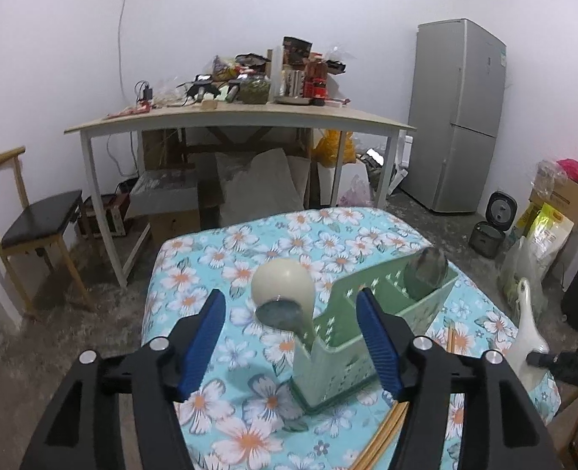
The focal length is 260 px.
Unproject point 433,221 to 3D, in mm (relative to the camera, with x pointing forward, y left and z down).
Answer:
(1786, -1117, -103)

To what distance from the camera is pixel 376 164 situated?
1856mm

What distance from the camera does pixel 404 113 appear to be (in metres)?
2.049

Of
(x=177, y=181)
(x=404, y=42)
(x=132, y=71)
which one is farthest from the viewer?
(x=404, y=42)

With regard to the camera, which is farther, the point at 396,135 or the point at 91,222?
the point at 91,222

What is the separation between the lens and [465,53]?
1171 mm

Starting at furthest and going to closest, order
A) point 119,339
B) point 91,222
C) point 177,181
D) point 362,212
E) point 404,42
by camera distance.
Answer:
point 404,42, point 91,222, point 177,181, point 119,339, point 362,212

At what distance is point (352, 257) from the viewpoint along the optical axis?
0.487 metres

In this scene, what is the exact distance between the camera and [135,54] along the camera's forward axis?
4.675ft

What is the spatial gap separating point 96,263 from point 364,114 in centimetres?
149.5

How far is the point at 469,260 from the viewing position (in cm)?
136.0

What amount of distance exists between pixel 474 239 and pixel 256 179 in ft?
4.818

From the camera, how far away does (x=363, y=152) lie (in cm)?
194.6

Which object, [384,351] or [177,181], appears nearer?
[384,351]

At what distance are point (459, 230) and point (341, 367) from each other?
1968 millimetres

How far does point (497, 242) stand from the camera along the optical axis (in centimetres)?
132.3

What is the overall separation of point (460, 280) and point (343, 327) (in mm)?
334

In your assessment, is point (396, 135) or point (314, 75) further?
point (314, 75)

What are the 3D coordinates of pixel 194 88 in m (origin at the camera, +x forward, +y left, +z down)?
(1.035, 0.453, -0.695)

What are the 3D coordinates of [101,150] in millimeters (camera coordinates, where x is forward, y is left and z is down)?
(1404, 1318, -581)

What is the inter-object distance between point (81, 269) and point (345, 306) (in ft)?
4.611

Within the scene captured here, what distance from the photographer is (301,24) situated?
1.532 meters

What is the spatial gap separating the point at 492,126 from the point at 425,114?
2.016 feet
